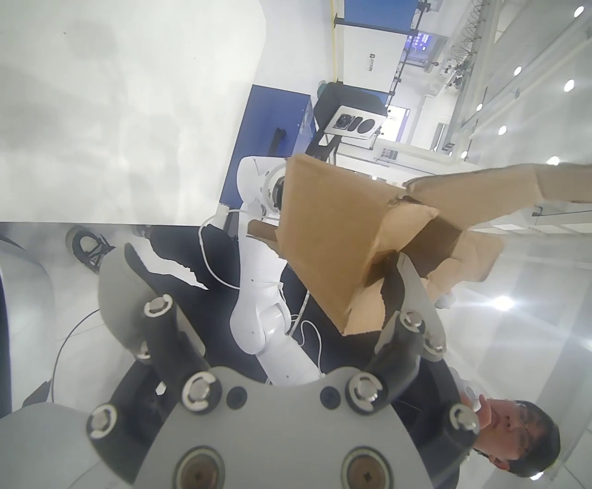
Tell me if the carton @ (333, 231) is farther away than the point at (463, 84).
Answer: no
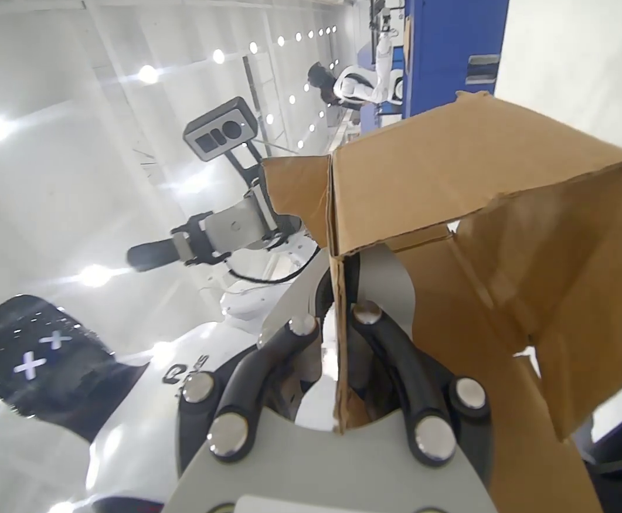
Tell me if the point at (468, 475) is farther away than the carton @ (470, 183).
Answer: no
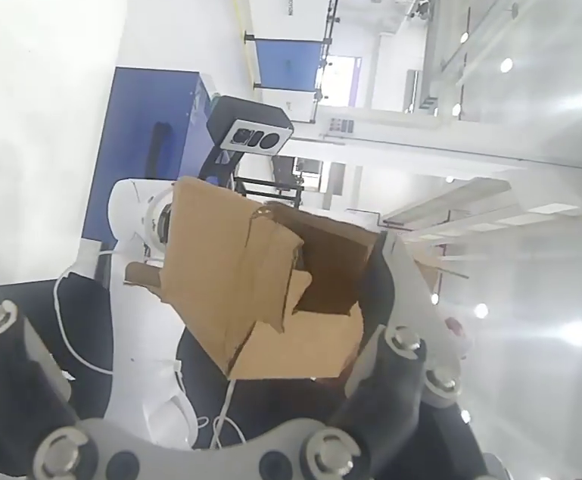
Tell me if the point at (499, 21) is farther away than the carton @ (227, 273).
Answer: yes
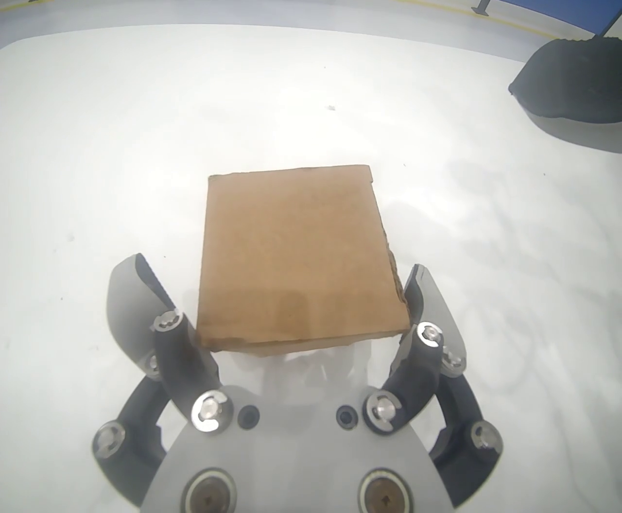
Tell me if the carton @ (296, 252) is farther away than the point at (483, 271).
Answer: no
